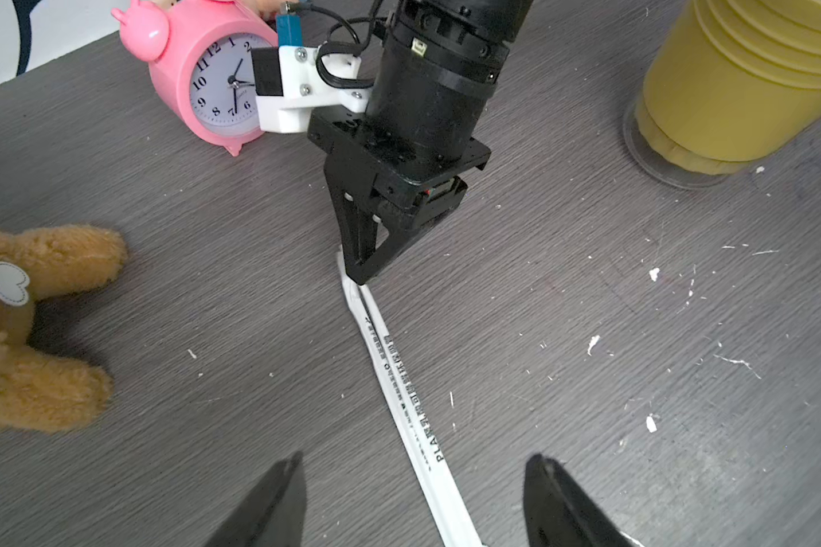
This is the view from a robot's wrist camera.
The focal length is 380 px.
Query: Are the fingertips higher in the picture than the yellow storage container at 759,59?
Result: No.
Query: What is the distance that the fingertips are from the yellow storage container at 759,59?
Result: Distance is 28.8 centimeters.
